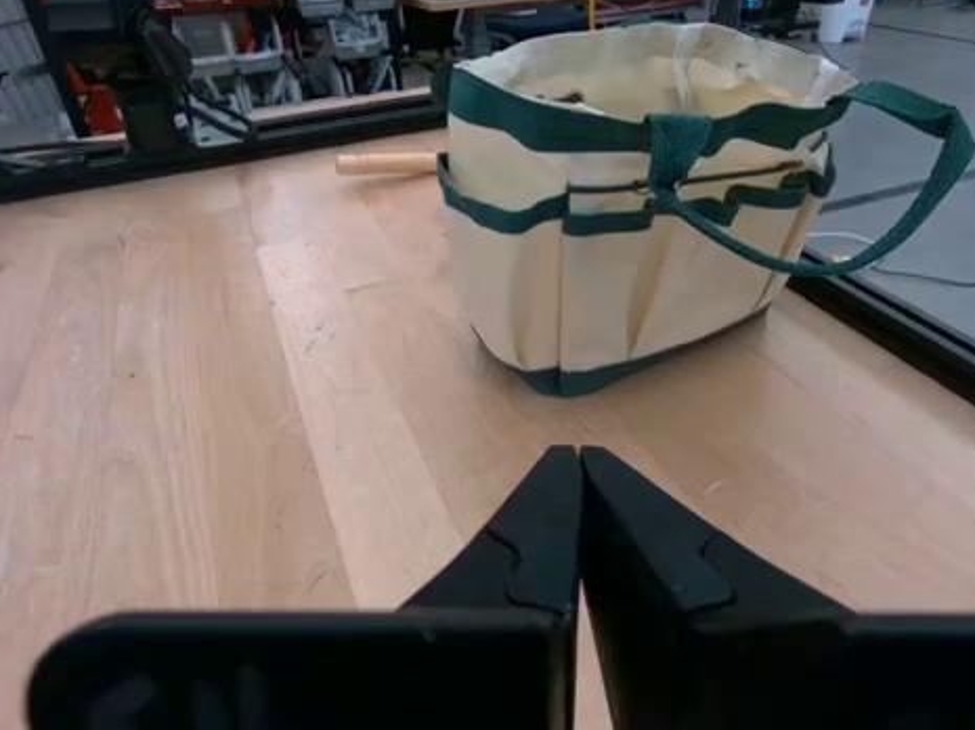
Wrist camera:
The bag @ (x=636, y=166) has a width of 19.5 centimetres.
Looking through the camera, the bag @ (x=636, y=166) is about 26.1 centimetres away.
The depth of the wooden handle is 60.4 centimetres.
